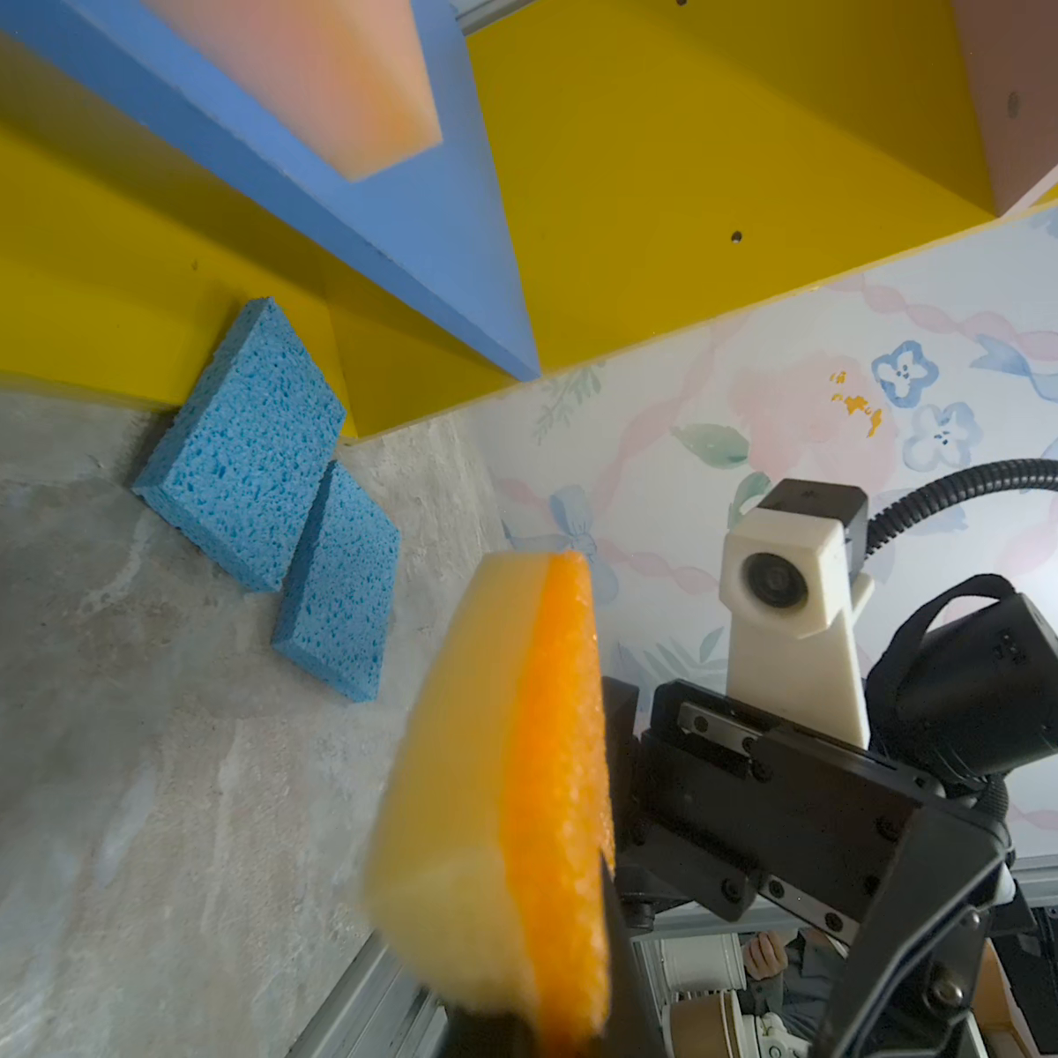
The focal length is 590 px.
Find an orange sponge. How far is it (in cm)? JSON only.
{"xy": [487, 927], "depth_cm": 5.9}
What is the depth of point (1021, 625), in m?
0.20
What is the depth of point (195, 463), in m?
0.25
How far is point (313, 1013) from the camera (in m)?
0.27
